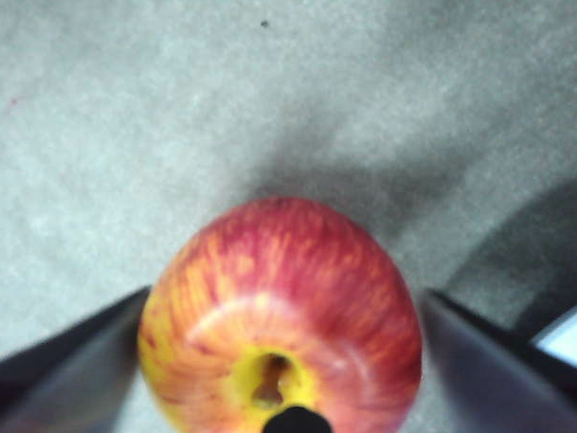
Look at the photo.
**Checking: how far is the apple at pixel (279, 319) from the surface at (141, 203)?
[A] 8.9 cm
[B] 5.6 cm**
A

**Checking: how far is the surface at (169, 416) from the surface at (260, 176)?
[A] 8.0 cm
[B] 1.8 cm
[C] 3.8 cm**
A

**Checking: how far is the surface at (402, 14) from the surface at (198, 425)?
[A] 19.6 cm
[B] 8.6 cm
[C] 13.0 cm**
C

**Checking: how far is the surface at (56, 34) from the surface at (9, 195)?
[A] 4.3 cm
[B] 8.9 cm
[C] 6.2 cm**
C

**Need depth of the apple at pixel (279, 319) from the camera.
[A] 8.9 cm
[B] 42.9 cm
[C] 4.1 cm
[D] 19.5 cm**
A

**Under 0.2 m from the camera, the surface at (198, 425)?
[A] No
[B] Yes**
B

